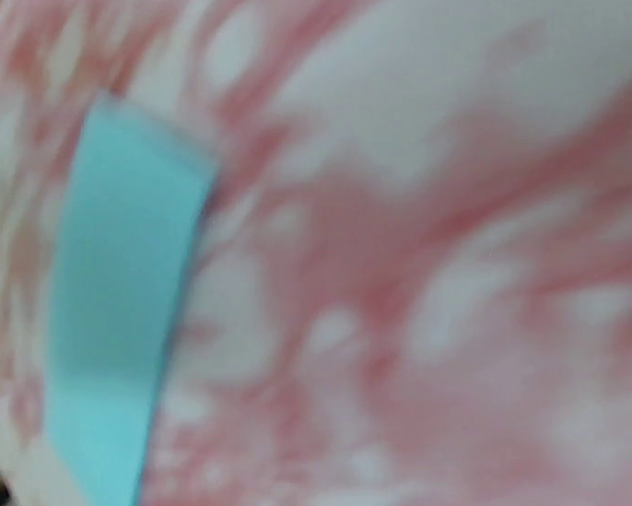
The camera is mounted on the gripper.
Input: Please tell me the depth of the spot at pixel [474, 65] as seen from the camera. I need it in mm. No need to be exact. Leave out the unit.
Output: 148
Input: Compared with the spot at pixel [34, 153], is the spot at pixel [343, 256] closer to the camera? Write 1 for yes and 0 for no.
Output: 1
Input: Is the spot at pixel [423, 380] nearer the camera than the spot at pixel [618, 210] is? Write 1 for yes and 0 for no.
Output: 0
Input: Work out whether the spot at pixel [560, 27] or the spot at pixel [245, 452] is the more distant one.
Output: spot at pixel [245, 452]
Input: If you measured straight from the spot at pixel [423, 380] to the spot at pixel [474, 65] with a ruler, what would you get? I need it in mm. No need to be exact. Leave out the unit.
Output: 84
